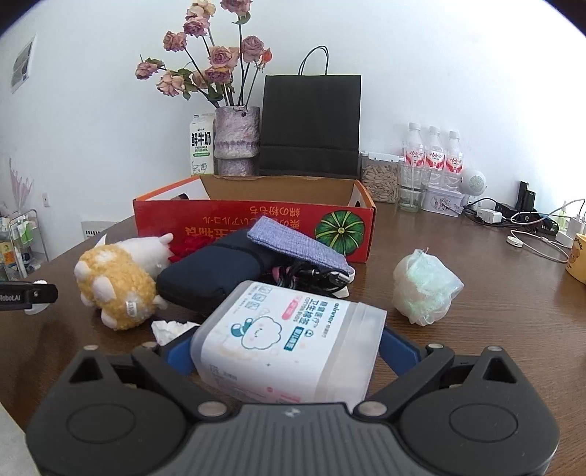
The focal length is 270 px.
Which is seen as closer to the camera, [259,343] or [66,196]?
[259,343]

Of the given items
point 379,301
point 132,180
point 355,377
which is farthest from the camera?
point 132,180

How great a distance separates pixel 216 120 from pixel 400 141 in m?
0.53

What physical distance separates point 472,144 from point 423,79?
244 millimetres

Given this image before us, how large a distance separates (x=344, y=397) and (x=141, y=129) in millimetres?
1089

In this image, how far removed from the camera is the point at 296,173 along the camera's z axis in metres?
0.69

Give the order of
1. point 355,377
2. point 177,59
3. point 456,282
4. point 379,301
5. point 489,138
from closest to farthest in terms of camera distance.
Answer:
point 355,377 < point 456,282 < point 379,301 < point 489,138 < point 177,59

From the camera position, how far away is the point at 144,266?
25.0 centimetres

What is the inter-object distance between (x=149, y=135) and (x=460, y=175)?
3.439ft

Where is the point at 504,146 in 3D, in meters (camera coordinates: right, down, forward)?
(0.665, -0.372, 0.606)

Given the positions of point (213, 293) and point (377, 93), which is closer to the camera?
point (213, 293)

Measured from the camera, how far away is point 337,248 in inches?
13.09

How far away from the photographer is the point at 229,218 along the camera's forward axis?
331mm

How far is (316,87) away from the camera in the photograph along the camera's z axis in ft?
1.93

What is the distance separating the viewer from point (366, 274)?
312 millimetres

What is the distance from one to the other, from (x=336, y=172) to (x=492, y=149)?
1.725ft

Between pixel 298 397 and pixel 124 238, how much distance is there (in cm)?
44.6

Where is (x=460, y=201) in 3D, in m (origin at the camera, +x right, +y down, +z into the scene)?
(0.428, -0.163, 0.594)

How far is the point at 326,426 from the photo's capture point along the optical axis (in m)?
0.05

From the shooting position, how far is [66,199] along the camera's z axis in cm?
103.3

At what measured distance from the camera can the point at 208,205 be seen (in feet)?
1.07

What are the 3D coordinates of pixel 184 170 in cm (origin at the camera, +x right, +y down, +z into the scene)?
(-38.2, -32.9, 86.1)
